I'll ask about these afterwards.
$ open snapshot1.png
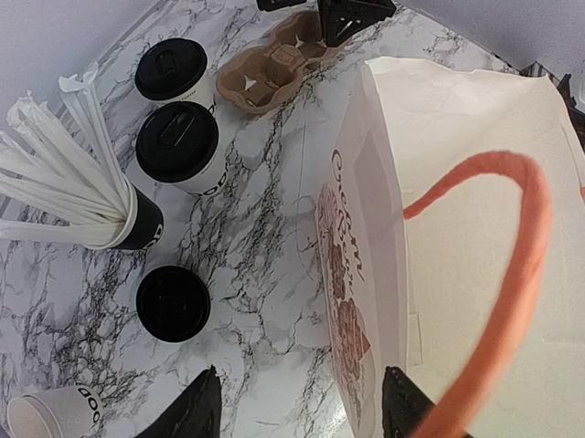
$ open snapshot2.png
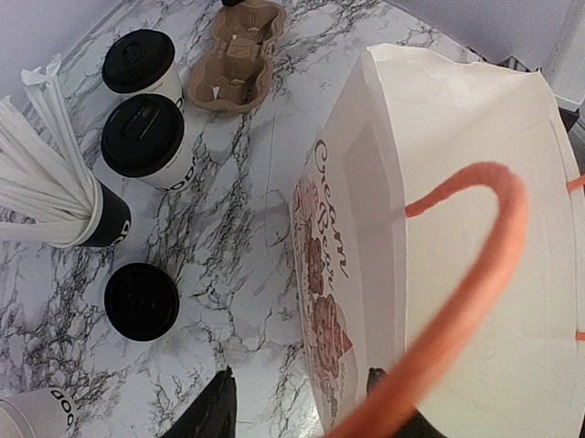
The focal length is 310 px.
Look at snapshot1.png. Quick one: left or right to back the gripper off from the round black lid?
right
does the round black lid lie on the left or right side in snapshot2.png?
left
